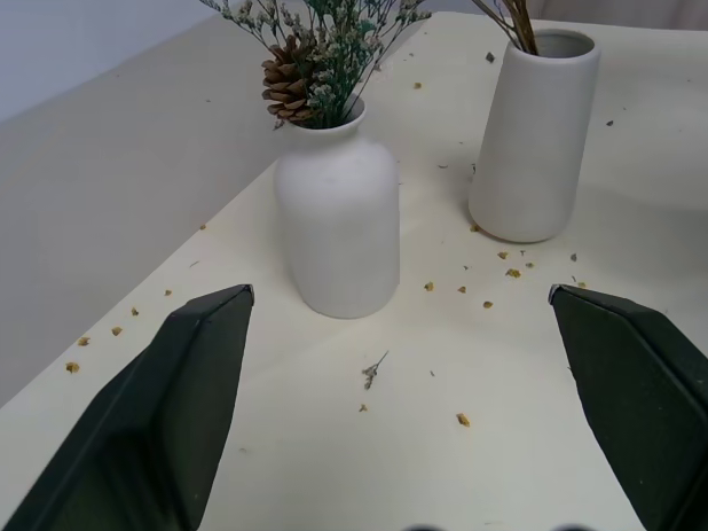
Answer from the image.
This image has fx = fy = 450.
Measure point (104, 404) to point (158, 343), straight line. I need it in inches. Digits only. 0.5
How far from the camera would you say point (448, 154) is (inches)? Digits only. 17.6
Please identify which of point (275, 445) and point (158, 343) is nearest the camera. point (158, 343)
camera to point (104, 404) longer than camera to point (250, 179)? no
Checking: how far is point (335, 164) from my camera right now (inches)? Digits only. 9.5
